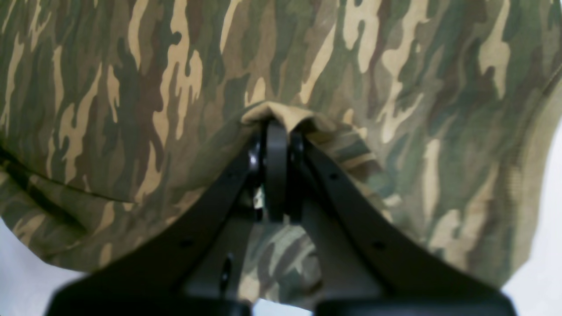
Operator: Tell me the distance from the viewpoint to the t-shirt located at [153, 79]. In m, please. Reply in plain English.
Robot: 0.195 m or so.
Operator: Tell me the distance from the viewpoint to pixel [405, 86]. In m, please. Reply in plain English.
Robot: 0.166 m or so.
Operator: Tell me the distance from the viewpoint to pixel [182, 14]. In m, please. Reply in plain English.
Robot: 0.187 m or so.
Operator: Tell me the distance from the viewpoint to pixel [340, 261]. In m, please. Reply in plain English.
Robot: 0.066 m or so.
